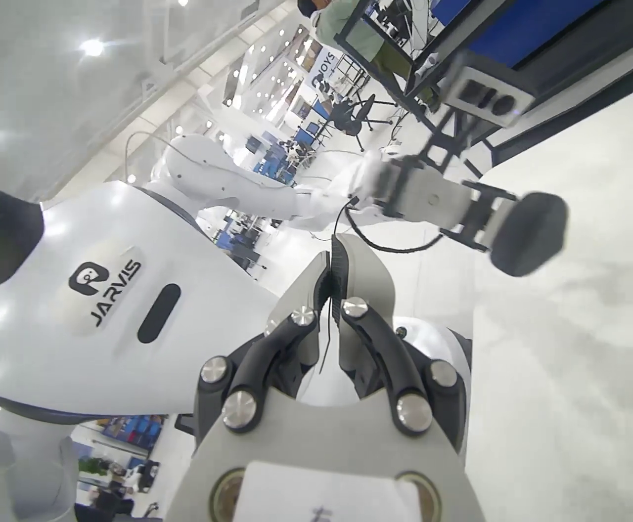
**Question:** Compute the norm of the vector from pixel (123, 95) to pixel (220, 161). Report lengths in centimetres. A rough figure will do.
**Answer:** 533 centimetres

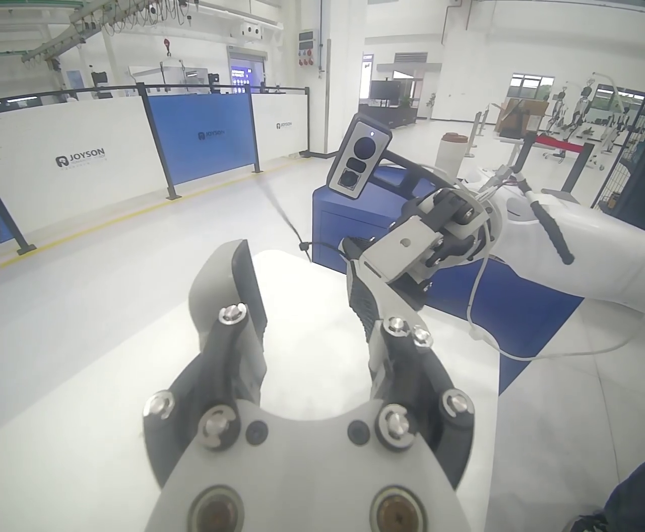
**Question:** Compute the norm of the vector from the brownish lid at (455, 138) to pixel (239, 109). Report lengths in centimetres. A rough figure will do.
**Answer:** 330 centimetres

